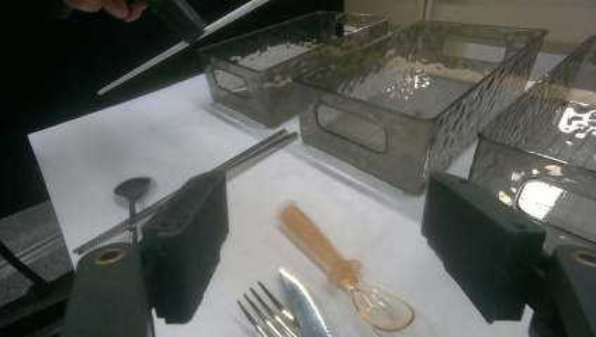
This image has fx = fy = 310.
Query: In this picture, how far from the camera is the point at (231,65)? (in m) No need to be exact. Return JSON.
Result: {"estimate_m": 0.38}
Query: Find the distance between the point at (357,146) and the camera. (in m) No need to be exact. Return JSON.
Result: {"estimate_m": 0.29}
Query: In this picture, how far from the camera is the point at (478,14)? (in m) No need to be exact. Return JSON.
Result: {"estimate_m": 1.13}
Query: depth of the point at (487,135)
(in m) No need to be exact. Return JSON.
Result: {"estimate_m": 0.21}
